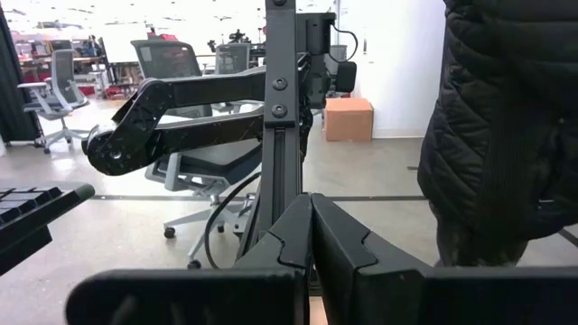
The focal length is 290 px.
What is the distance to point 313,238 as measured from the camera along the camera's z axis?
0.301 ft

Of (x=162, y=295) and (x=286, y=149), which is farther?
(x=286, y=149)

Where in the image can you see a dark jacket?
(507, 116)

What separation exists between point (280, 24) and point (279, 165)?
9.4 cm

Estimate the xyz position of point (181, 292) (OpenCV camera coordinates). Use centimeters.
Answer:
(-1.2, 1.5, 3.4)

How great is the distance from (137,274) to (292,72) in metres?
0.172

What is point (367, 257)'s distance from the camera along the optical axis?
0.062m

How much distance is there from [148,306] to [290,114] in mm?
158

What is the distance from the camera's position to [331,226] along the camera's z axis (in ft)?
0.256

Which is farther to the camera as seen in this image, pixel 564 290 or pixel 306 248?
pixel 306 248

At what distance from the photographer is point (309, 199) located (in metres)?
0.097

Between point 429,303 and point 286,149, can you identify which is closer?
point 429,303

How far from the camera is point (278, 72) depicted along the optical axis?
190 mm

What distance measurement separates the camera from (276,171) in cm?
17.7

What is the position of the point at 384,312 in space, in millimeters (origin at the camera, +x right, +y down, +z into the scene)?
(16, 24, 47)

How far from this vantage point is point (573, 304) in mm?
34

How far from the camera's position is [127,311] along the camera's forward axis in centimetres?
3.5

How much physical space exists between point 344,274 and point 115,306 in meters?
0.047
